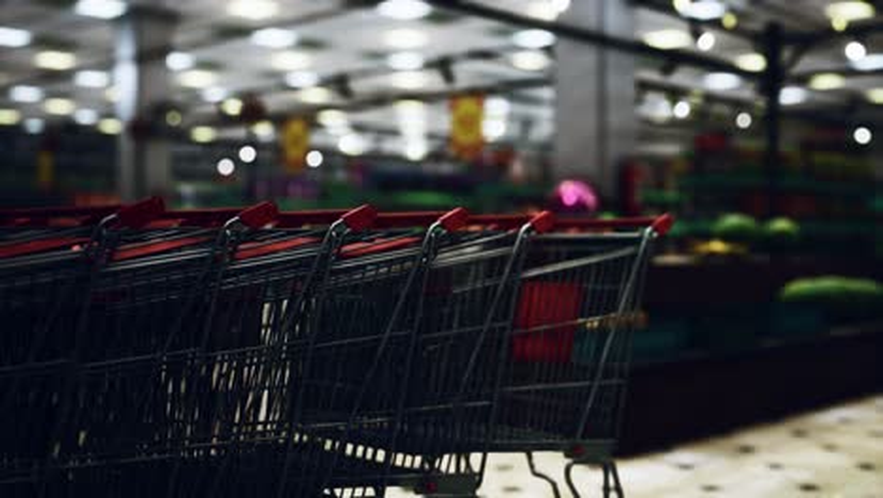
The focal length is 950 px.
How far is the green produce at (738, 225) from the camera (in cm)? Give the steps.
Endpoints: (712, 226), (758, 226)
Physical span ≈ 36.8 cm
Span in pixels = 758 - 712 = 46 px
Depth = focal length · physical span / span in pixels = 950 · 36.8 / 46 = 760.0 cm
